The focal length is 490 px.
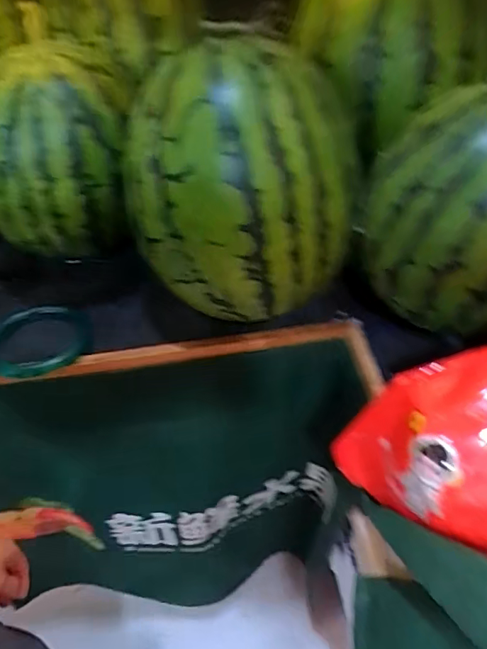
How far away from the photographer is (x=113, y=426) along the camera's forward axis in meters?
0.757

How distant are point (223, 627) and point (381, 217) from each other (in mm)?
1222

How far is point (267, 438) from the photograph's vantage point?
0.842 meters

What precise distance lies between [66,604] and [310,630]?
0.668 metres

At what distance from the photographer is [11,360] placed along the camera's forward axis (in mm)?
645

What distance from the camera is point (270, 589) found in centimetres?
129.1

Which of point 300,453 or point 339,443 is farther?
point 300,453

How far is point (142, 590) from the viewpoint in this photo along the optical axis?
1326 mm

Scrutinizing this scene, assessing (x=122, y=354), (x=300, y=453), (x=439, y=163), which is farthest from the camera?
(x=300, y=453)

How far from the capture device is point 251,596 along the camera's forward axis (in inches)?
51.10

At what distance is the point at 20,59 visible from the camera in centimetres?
62.5

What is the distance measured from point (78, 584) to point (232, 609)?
1.432ft

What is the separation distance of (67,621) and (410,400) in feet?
4.262

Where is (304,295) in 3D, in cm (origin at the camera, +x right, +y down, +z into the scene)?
(7.3, -3.5, 58.3)

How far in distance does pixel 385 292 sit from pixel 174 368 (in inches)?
11.85

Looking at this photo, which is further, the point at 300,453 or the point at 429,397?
the point at 300,453

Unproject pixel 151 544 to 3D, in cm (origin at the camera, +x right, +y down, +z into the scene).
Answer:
(-19.0, 45.3, 98.6)

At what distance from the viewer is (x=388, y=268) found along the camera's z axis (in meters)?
0.525

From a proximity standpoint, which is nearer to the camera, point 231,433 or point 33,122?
point 33,122

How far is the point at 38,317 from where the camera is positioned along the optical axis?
0.699m

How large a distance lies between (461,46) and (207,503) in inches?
31.62

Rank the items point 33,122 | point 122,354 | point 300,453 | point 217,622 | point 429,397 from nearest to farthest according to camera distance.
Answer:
point 429,397 < point 33,122 < point 122,354 < point 300,453 < point 217,622

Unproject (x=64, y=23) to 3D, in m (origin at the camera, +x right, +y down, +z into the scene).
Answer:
(-0.288, -0.484, 0.804)
